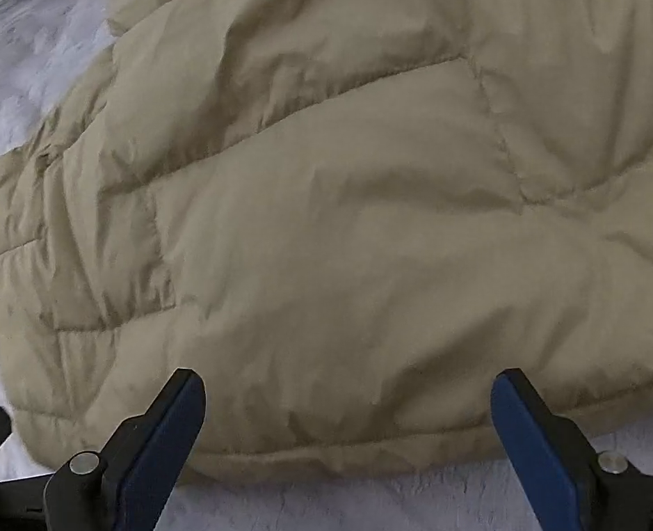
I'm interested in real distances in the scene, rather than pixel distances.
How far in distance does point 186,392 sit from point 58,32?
1.355 ft

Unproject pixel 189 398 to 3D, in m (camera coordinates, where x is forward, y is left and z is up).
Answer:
(0.101, 0.035, -0.034)

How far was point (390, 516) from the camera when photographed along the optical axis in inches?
5.85

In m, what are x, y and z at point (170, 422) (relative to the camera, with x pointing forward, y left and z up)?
(0.089, 0.036, -0.036)

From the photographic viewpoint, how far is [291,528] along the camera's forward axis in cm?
17.1

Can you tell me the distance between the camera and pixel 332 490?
161mm

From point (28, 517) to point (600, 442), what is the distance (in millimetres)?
169

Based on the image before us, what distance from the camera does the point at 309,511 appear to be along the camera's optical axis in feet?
0.544

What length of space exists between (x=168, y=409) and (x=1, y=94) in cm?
47.1

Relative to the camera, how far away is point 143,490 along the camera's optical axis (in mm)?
71

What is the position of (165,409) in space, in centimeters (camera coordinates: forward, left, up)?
(9.1, 3.8, -3.4)

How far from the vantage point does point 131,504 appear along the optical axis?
0.065 metres

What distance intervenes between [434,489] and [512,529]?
0.036 meters

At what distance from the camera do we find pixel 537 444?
2.99 inches

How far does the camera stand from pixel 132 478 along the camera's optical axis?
6.9cm

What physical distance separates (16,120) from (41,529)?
0.442 m

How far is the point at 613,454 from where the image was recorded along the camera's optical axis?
66 millimetres
